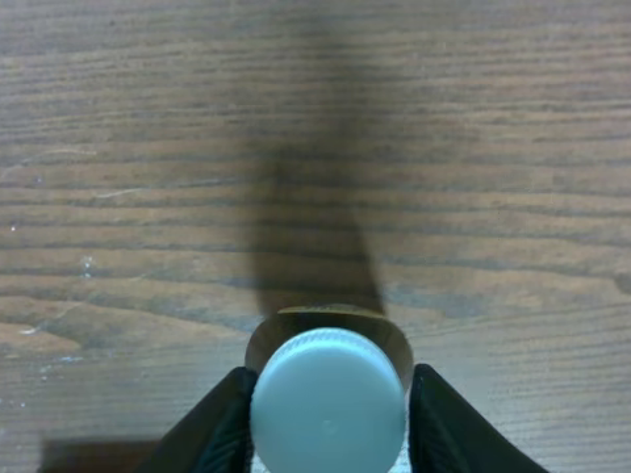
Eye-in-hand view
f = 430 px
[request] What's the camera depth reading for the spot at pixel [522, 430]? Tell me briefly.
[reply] 18.1cm.
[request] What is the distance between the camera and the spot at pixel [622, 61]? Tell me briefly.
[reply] It's roughly 19.8cm from the lens.
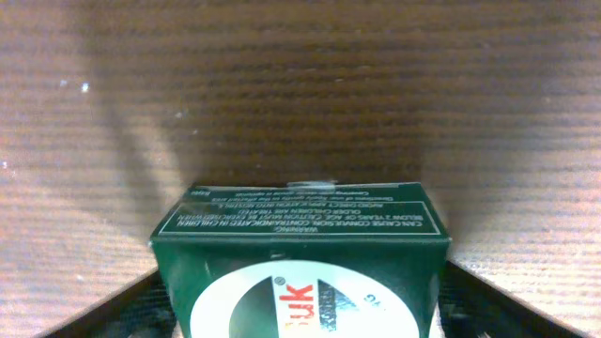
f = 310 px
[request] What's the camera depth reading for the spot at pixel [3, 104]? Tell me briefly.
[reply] 7.5cm.
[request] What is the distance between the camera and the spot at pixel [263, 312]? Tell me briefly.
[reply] It's roughly 6.8cm from the lens.
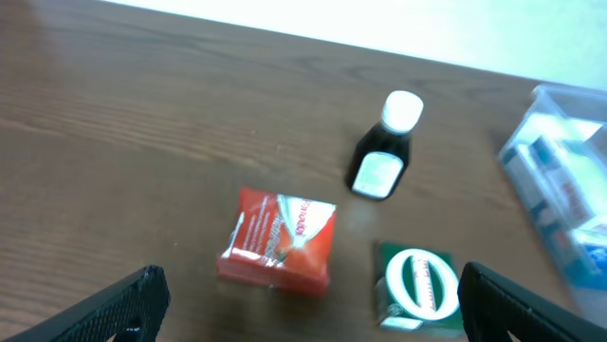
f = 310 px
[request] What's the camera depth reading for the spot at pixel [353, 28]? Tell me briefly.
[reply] 56.7cm.
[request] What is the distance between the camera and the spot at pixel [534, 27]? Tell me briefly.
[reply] It's roughly 53.3cm from the lens.
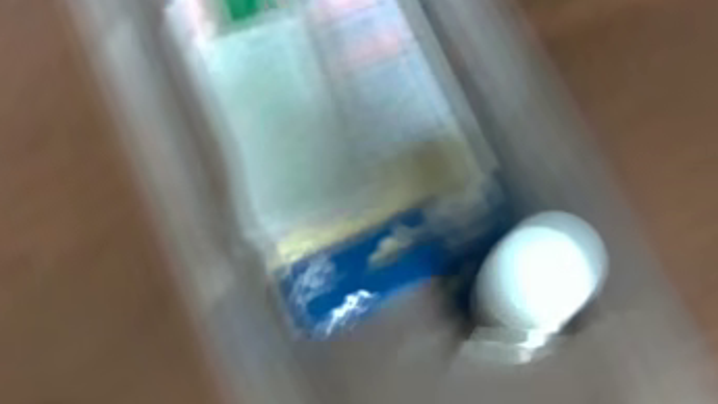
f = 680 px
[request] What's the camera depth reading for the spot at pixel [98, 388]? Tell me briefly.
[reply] 31.2cm.
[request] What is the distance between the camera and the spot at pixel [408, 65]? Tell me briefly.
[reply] It's roughly 30.2cm from the lens.
